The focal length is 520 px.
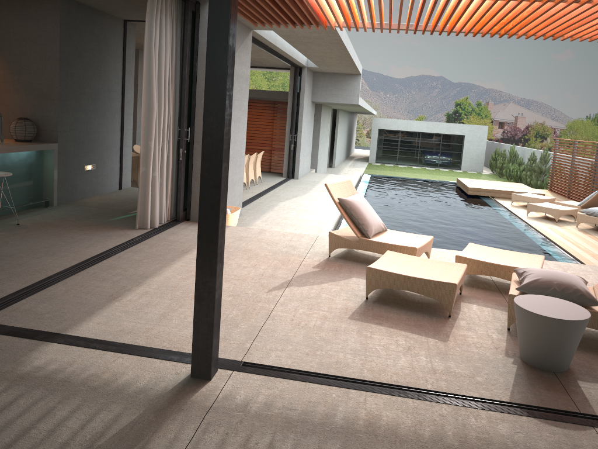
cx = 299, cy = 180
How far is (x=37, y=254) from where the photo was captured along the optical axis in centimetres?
510

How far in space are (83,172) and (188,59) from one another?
8.93 ft

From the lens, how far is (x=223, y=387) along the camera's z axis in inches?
114

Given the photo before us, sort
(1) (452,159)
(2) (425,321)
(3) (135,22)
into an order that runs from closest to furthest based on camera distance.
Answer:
(2) (425,321) < (3) (135,22) < (1) (452,159)

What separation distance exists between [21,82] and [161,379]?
19.7ft

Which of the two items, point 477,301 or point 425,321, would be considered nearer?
point 425,321

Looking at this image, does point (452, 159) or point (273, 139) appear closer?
point (273, 139)

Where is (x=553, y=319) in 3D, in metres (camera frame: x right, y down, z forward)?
(1.63, 0.88, 3.30)

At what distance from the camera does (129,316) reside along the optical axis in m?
3.81

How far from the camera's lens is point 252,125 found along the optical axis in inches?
784

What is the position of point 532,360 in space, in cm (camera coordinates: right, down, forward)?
(157, 120, 346)

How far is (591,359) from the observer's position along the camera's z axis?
365 cm

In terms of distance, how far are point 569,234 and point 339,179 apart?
7.48 metres

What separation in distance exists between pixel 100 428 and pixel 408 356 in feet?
6.50

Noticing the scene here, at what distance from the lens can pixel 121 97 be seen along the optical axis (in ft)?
29.5

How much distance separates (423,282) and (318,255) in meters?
1.77

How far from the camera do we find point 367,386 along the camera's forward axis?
3.01 m

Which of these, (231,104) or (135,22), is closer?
(231,104)

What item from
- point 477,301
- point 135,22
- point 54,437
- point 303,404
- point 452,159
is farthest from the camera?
point 452,159

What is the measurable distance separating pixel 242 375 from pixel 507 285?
3323 millimetres

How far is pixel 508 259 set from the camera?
17.1 ft

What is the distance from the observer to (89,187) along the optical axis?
827 centimetres

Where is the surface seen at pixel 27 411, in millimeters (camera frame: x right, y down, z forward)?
(-1336, 1132, 2541)
